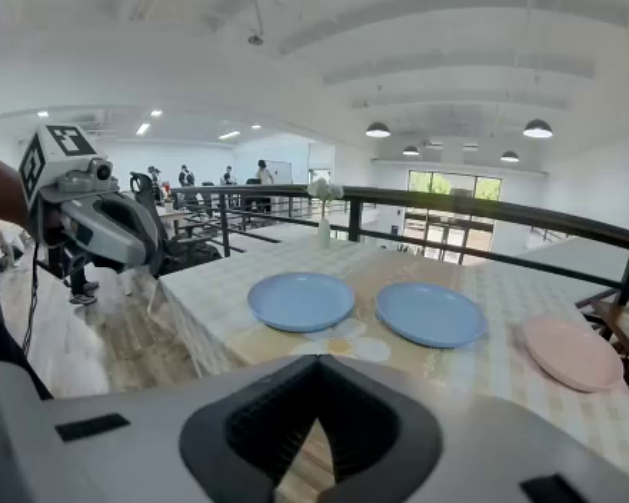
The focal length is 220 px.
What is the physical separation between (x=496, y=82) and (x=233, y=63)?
4846 millimetres

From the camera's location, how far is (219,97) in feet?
11.460

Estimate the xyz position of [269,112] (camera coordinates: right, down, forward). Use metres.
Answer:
(-1.018, -3.099, 4.275)

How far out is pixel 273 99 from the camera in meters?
4.041

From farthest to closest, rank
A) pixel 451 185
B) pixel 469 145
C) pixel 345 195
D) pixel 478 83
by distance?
pixel 451 185 > pixel 469 145 > pixel 478 83 > pixel 345 195

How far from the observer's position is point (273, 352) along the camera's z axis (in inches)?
14.15

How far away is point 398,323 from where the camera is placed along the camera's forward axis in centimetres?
42.3

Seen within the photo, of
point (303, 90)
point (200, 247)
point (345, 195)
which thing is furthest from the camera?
point (303, 90)

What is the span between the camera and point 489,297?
1.712ft

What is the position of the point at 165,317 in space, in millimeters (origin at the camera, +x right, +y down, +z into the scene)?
(-508, 226, 638)

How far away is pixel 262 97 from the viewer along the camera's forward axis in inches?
153.44

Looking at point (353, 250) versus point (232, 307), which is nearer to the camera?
point (232, 307)

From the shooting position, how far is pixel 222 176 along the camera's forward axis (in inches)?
225.11

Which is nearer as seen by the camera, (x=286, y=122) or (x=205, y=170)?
(x=286, y=122)

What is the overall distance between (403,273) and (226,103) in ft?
15.459

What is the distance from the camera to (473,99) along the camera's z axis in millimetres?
3288

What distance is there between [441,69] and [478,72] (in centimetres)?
68.8

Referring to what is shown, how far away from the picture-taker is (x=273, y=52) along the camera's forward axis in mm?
3129

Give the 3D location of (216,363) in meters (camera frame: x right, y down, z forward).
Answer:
(-0.222, 0.253, 0.435)

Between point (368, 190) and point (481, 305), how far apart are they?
741 mm

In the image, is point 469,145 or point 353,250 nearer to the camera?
point 353,250

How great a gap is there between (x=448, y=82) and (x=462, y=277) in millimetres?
4742

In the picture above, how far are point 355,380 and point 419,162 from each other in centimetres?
705.9
